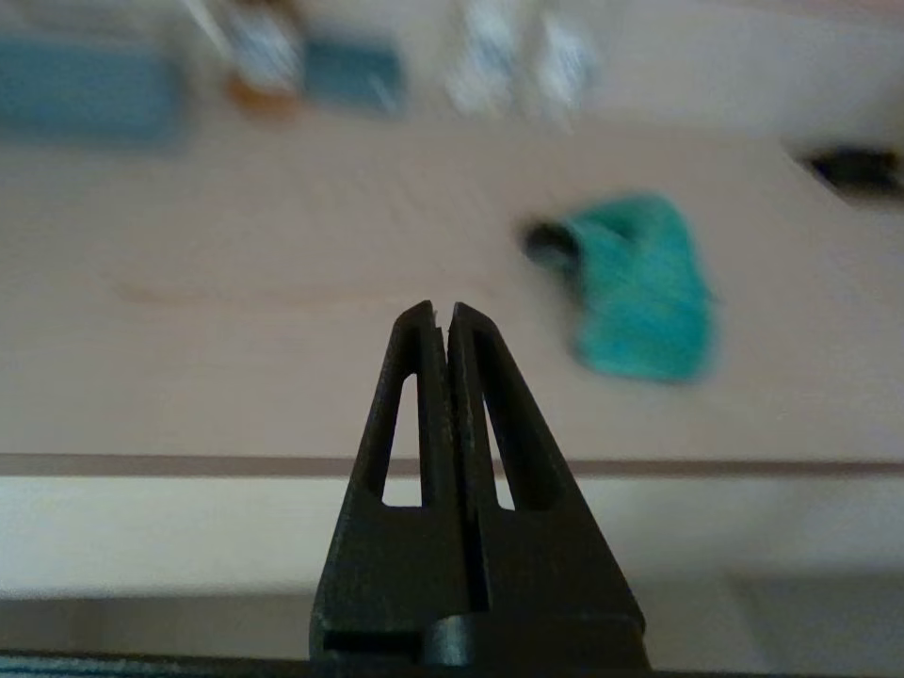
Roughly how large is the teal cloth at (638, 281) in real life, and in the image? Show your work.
Actual size ≈ 13.7 cm
Opposite edges: (630, 196), (648, 378)
Size in pixels = sqrt((648 - 630)^2 + (378 - 196)^2) = 183 px
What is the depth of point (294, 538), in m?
0.39
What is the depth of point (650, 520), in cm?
41.5
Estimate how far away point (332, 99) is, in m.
0.64
